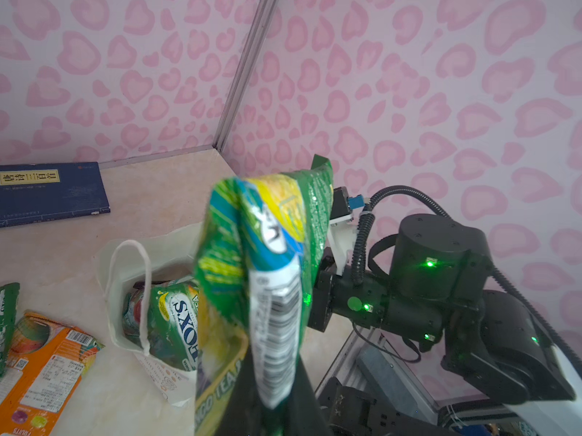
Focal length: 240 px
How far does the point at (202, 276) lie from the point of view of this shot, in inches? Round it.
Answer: 3 inches.
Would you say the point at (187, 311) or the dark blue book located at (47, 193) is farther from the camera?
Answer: The dark blue book located at (47, 193).
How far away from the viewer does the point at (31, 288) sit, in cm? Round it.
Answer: 39 centimeters.
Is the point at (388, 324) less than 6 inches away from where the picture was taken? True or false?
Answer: False.
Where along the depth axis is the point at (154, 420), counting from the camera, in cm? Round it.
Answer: 38 centimeters.
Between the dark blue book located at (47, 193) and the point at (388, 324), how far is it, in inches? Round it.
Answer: 26 inches.
